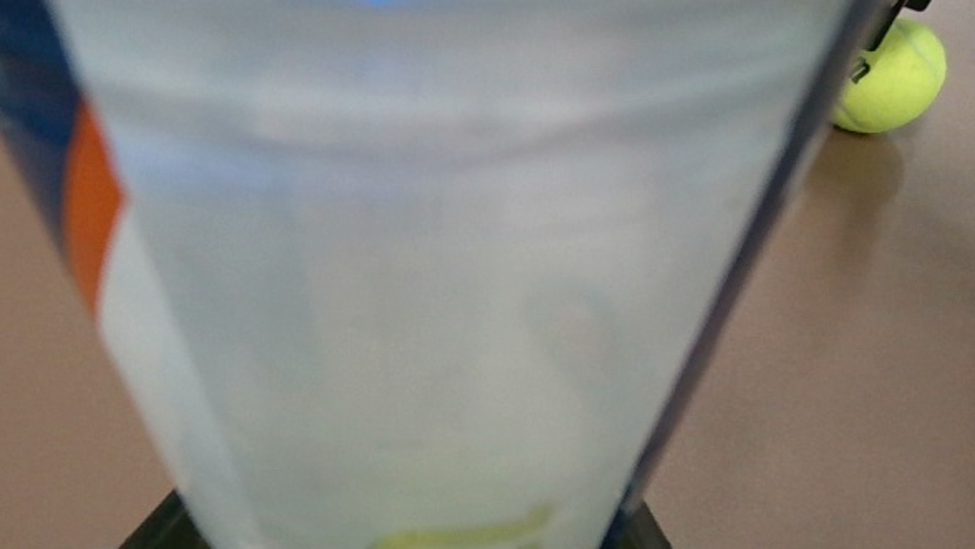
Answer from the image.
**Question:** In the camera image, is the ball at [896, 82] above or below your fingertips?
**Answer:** above

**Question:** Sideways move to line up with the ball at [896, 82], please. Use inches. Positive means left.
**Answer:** -10.6

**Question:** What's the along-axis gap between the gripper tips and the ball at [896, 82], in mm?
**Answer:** 220

